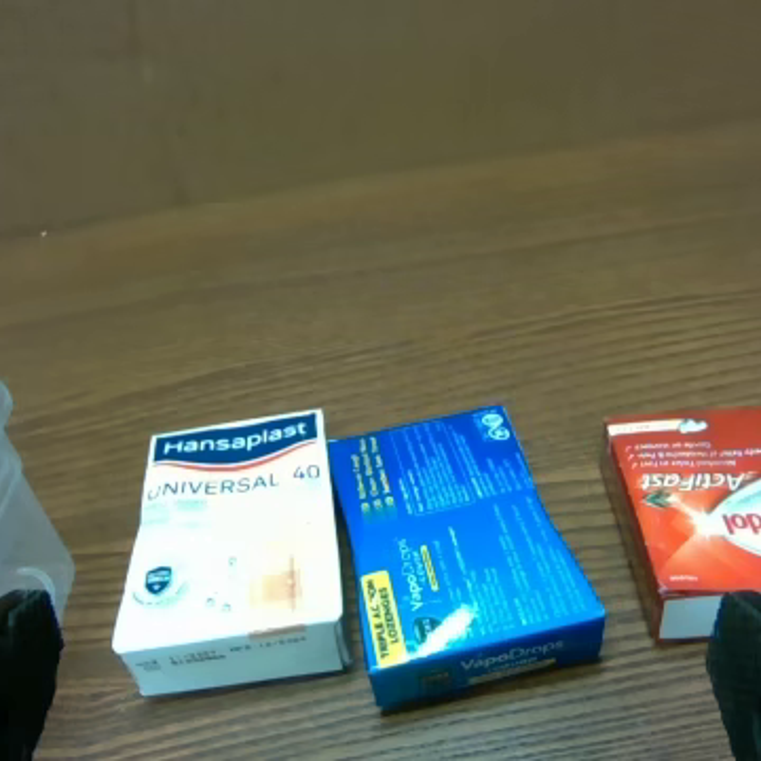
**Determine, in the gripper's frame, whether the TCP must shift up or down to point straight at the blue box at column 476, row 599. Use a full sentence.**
In the end effector's frame, pointing straight at the blue box at column 476, row 599 requires the gripper to move down.

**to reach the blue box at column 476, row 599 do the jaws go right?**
yes

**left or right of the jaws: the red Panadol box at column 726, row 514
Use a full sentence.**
Compared with the jaws, the red Panadol box at column 726, row 514 is off to the right.

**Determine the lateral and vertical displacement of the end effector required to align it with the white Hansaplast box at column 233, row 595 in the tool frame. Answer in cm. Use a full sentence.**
The sideways and vertical offset from the gripper's axis to the white Hansaplast box at column 233, row 595 is 5.1 cm to the left and 10.1 cm down.

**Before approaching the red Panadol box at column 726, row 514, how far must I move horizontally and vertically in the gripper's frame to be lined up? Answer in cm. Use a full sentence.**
The alignment correction needed for the red Panadol box at column 726, row 514 in the gripper's frame is 12.7 cm to the right and 7.8 cm down.

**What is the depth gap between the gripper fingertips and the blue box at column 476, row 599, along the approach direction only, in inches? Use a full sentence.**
In the pointing direction, the distance still to close between the jaws and the blue box at column 476, row 599 is 4.3 in.

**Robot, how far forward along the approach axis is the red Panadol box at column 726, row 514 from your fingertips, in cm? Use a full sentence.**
The approach-axis offset between the TCP and the red Panadol box at column 726, row 514 is 13.5 cm.

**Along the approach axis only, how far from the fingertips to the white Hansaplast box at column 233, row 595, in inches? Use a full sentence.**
The forward offset of the white Hansaplast box at column 233, row 595 from the gripper's fingertips along the approach axis is 4.7 in.

